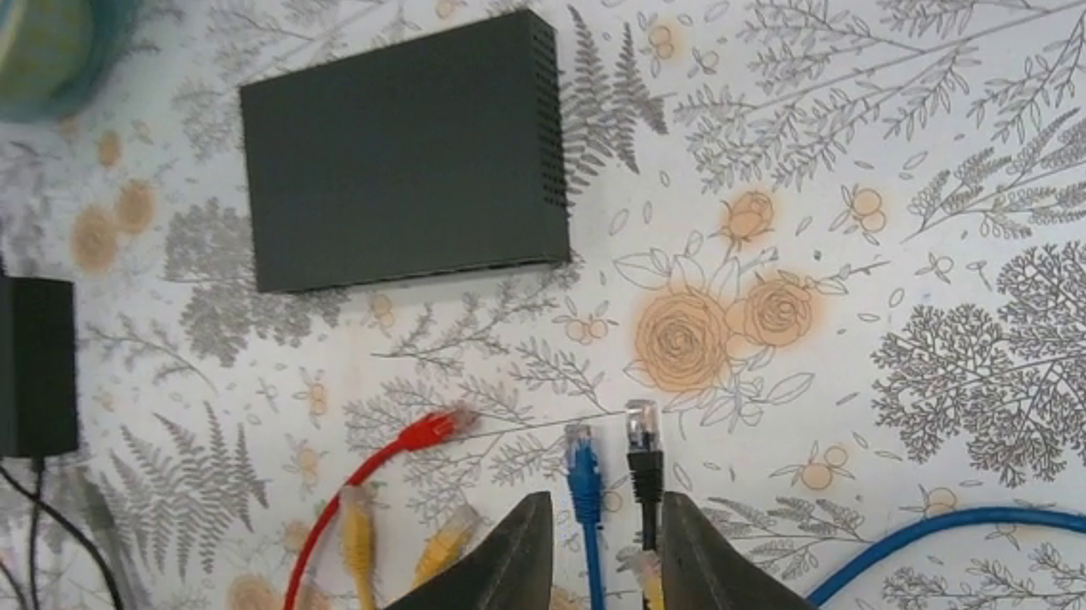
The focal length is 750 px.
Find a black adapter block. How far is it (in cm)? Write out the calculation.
Position in the image: (35, 306)
Opposite edges: (39, 280), (39, 456)
Apparent size = 456 − 280 = 176 px
Physical size ≈ 10.3 cm
Depth = focal length × physical size ÷ apparent size = 750 × 10.3 ÷ 176 = 43.9 cm
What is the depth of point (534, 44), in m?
0.30
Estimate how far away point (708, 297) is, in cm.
30.7
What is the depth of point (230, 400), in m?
0.41
